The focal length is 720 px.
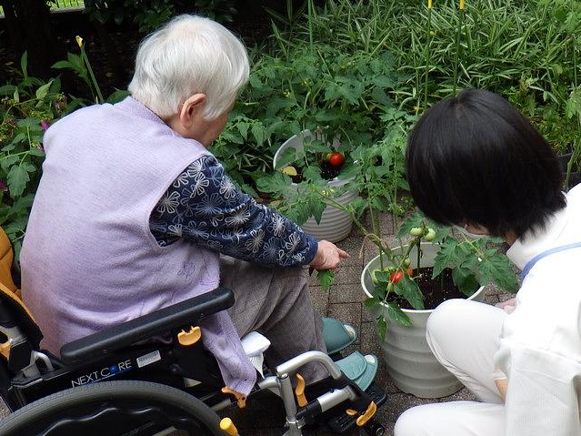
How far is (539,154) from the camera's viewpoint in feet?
4.86

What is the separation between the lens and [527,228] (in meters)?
1.50

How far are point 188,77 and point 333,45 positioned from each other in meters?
2.66

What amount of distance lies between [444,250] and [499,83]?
1.92 meters

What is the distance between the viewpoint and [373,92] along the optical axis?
11.5ft

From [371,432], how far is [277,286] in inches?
24.1

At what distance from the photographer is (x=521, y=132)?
1.46 metres

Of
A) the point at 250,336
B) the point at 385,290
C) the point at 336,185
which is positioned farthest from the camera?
the point at 336,185

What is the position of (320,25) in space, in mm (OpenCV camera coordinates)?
(181, -1159, 4329)

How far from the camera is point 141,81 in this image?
1840 millimetres

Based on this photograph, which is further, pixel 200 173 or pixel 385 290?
pixel 385 290

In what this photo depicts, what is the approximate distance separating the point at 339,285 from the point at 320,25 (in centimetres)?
190

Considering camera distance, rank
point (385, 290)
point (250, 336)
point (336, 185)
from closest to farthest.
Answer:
1. point (250, 336)
2. point (385, 290)
3. point (336, 185)

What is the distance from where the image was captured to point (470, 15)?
13.4 feet

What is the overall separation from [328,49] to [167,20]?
958mm

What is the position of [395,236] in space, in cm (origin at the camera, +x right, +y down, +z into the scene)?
(49, 8, 332)

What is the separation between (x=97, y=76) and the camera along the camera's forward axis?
209 inches

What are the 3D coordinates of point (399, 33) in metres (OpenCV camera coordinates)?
(0.63, -1.06, 4.12)

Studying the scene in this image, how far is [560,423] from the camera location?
4.38ft

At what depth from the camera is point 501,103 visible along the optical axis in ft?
4.90

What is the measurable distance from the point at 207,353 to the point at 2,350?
0.48 m

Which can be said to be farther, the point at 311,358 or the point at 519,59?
the point at 519,59

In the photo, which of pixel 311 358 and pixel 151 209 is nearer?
pixel 151 209
